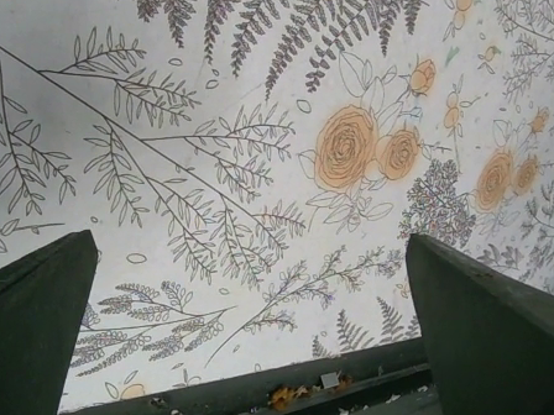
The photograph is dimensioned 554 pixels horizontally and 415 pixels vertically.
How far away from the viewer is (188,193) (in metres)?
0.20

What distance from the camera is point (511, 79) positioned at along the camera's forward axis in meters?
0.32

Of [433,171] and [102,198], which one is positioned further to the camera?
[433,171]

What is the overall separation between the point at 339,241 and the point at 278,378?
0.09m

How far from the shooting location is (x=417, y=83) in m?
0.26

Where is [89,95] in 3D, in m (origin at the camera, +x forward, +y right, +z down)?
(0.160, -0.058, -0.035)

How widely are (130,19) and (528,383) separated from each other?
5.56 inches

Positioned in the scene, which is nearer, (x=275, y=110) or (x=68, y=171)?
(x=68, y=171)

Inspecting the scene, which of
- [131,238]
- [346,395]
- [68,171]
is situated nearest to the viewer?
[68,171]

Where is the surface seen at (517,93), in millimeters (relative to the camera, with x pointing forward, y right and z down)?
(324, 146, -70)

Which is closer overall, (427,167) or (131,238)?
(131,238)

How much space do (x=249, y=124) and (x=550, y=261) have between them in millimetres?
357

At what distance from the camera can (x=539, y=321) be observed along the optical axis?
86mm

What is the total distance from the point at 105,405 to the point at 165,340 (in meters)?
0.04

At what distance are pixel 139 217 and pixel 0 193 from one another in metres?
0.05

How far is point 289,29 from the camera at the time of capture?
199 mm

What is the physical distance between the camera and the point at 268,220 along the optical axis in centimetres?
22.8

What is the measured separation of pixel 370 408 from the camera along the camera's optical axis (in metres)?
0.34

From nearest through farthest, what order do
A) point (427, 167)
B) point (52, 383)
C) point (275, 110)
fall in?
1. point (52, 383)
2. point (275, 110)
3. point (427, 167)

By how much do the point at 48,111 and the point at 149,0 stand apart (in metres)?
0.05

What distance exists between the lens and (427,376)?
391 mm

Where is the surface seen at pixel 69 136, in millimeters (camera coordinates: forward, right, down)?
(161, -64, -22)

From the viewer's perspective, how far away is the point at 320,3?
204 millimetres
